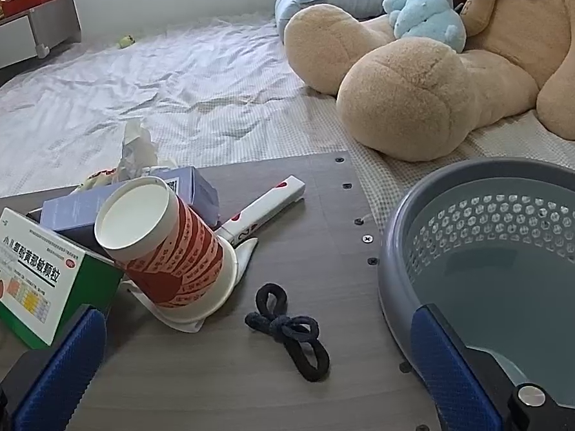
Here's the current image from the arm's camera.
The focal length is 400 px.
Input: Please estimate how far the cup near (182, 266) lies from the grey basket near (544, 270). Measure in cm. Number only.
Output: 36.8
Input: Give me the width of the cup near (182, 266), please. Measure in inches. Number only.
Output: 2.2
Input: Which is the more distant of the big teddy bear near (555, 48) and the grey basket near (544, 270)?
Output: big teddy bear
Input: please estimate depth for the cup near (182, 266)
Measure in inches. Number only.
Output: 9.0
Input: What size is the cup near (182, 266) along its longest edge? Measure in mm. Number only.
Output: 101
